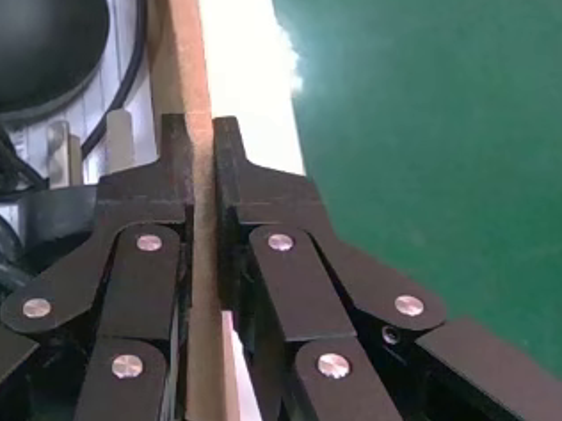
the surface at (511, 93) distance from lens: 90cm.
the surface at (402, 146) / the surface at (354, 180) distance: 7cm.
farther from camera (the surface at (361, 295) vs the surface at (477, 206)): The surface at (477, 206).
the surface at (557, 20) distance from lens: 93cm.
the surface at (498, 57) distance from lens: 91cm.
